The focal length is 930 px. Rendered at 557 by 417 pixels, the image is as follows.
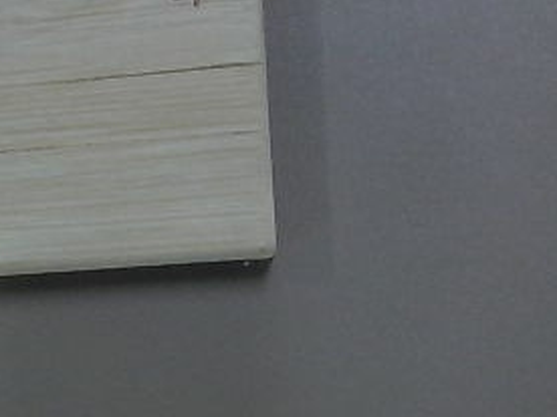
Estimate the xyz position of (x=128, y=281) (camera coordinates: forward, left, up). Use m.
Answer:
(0.324, 0.053, -0.025)

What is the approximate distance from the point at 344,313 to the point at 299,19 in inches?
4.06

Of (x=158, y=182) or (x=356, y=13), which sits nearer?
(x=158, y=182)

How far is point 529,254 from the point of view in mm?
321

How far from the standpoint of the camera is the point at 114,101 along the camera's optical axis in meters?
0.315

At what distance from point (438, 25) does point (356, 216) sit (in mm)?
71

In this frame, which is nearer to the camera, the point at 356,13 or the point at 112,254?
the point at 112,254

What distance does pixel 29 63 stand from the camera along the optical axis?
318 millimetres

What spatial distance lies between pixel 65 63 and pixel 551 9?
0.537ft

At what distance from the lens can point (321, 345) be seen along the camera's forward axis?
319 millimetres

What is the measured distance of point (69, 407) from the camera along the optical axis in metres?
0.319

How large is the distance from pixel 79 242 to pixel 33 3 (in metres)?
0.085

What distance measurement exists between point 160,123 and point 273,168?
0.140ft

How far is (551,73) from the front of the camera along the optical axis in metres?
0.328

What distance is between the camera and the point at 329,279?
0.322 meters

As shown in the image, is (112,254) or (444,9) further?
(444,9)

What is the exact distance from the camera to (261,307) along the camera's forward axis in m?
0.321

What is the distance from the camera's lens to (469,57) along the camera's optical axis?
33.0 centimetres

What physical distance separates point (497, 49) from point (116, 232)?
142 mm

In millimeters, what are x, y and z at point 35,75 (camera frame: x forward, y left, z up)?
(317, 83, 46)

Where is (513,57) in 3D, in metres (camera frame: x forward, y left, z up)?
(0.329, -0.077, 0.050)
